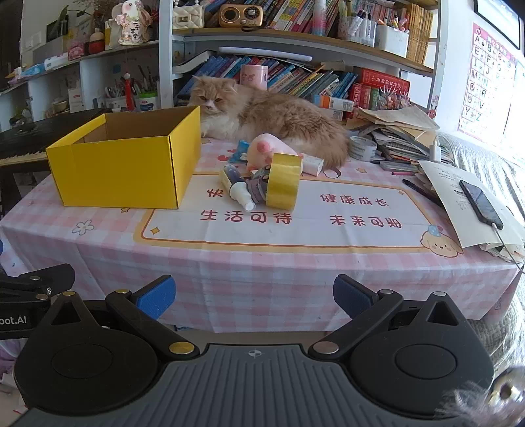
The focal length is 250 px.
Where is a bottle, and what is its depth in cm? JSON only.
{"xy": [236, 186], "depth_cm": 37.6}
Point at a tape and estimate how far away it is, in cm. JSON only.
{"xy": [285, 172], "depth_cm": 33.4}
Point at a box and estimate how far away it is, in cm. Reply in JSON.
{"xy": [121, 159], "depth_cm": 30.9}
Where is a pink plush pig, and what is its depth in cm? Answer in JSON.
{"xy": [265, 146], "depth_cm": 41.0}
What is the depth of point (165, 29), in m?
0.564
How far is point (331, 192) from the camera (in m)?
0.437
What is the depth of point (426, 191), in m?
0.466
